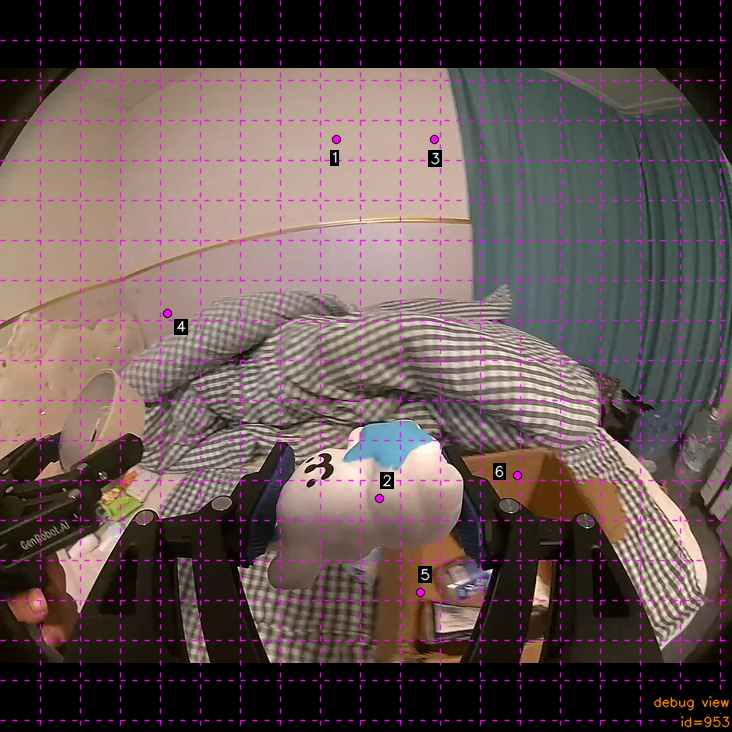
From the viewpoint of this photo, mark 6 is 38.4 centimetres away.
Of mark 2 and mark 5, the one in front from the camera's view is mark 2.
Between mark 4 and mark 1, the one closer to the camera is mark 1.
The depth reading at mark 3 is 98.9 centimetres.
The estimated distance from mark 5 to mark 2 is 38.0 centimetres.
